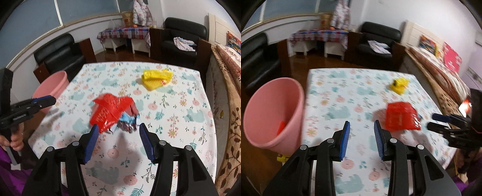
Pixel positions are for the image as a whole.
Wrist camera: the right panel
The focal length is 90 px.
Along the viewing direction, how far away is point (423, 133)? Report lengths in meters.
around 0.217 m

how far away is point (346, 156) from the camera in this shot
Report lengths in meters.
around 0.152 m

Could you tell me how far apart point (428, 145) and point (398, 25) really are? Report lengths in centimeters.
around 214.0 cm

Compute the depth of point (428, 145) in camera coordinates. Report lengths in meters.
around 0.189 m

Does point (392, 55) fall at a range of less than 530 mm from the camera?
no

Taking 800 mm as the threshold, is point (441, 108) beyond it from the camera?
no

